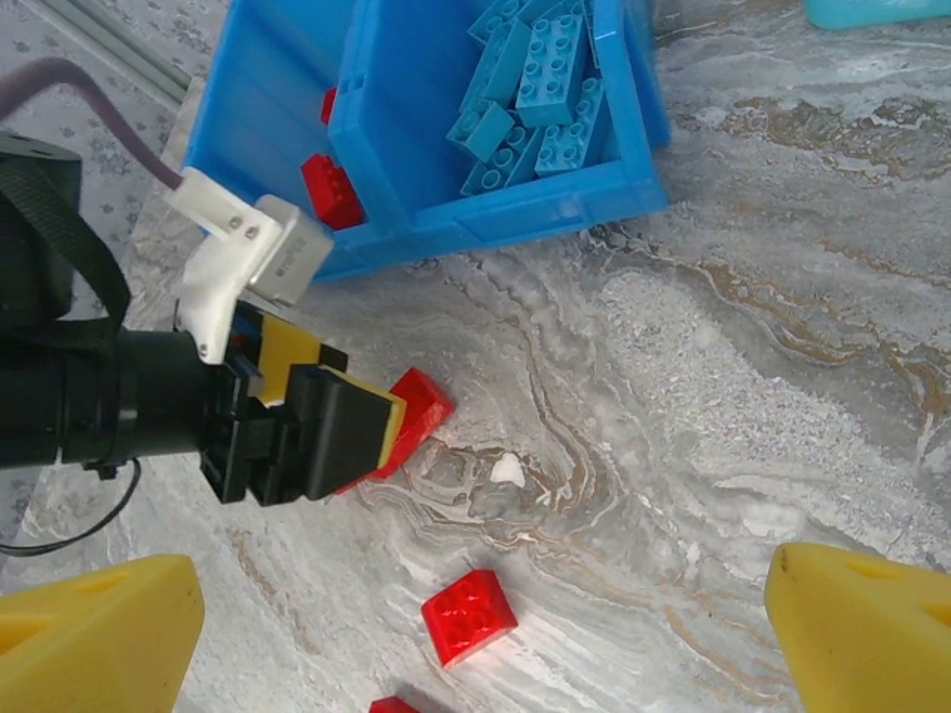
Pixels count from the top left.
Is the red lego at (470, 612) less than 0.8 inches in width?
No.
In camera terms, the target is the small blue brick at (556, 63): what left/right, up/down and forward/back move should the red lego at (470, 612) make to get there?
Right by 2 inches, up by 12 inches and forward by 2 inches.
